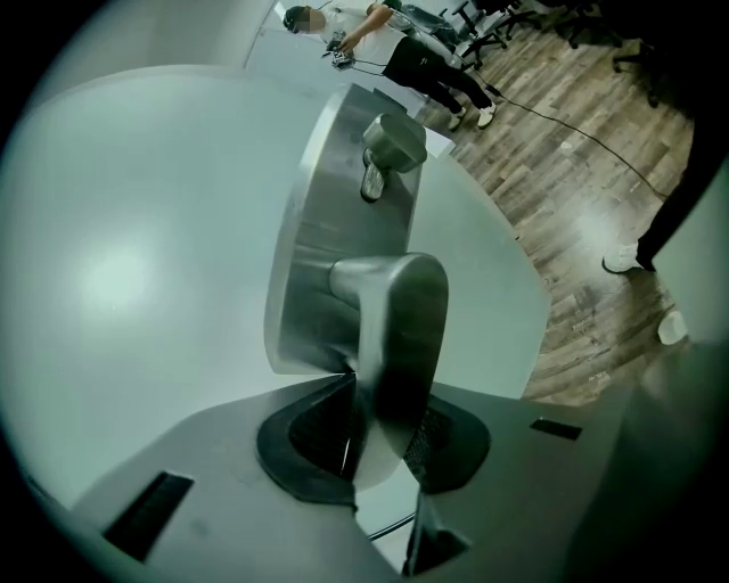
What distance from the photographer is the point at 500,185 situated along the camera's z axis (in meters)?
0.869

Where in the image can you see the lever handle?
(399, 330)

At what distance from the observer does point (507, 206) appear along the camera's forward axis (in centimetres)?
85.8

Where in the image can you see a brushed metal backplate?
(325,228)

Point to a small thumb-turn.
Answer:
(392, 148)

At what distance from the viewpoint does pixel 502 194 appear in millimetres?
866
